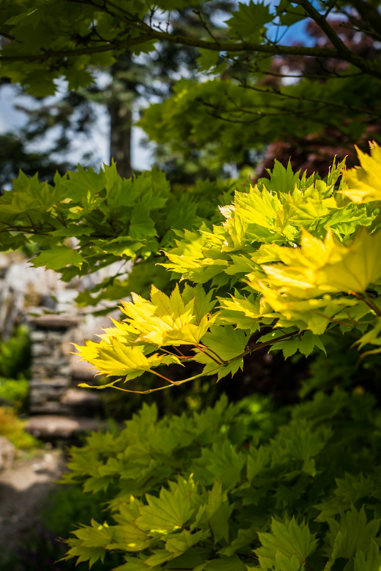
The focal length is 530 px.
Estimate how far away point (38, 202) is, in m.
0.717
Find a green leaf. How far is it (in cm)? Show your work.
Location: (287, 541)
Edge pixels: (255, 550), (315, 539)
Span in the image = √((315 - 255)² + (550 - 539)²) = 61 px
Actual span ≈ 7.8 cm
Distance = focal length · actual span / span in the image = 530 · 7.8 / 61 = 67.8 cm
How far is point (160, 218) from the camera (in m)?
0.785
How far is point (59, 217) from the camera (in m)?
0.740
